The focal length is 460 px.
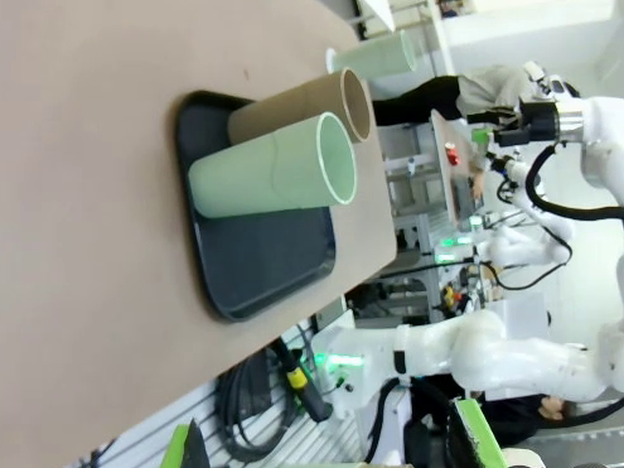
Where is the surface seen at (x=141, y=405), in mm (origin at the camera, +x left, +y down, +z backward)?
(150, 150, -366)

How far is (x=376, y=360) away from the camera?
94.1 cm

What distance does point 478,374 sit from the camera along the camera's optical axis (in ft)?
2.730

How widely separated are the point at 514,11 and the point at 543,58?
0.780 m

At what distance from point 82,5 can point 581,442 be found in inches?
170.53

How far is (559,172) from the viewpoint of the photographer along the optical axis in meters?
4.519

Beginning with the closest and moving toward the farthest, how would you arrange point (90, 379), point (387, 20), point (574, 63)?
point (90, 379)
point (387, 20)
point (574, 63)

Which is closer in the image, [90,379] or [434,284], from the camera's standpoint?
[90,379]

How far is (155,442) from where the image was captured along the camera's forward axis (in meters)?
0.543

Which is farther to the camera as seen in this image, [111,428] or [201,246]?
[201,246]

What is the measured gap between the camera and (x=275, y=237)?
61.1 cm

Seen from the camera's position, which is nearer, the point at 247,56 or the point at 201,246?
the point at 201,246

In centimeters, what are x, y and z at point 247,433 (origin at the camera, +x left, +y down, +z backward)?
(10.8, 33.7, -72.3)

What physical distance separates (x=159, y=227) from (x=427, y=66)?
401.4 cm

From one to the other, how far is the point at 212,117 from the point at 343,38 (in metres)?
0.604

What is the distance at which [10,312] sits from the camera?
0.272m

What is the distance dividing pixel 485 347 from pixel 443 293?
1514mm

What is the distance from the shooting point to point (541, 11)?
340.1 cm

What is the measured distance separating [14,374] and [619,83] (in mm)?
5026

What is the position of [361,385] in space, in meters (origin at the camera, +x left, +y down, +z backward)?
(-0.108, 0.328, -0.958)

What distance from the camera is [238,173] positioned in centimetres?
42.8

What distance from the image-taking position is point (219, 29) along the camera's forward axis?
1.818ft

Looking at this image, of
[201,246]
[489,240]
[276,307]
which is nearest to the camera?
[201,246]
